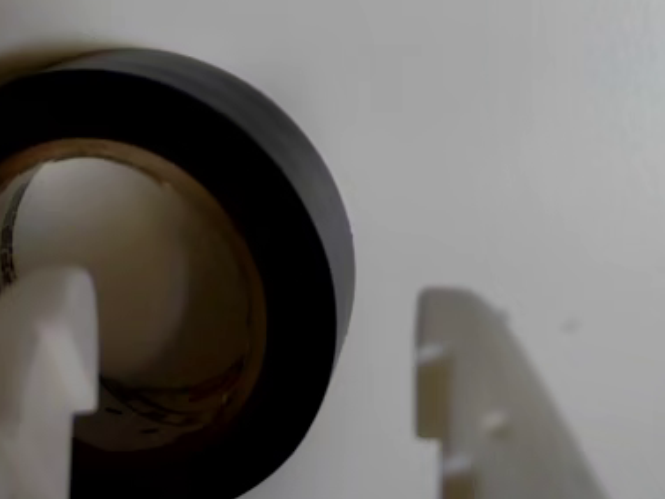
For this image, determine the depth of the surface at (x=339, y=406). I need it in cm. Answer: 14.0 cm.
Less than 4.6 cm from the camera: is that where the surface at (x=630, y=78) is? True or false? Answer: False.
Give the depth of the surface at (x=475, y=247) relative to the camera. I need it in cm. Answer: 12.2 cm.
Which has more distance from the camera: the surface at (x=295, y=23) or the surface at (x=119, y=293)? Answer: The surface at (x=119, y=293).
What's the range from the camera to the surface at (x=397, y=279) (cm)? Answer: 12.6 cm.
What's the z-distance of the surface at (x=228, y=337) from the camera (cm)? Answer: 13.4 cm.
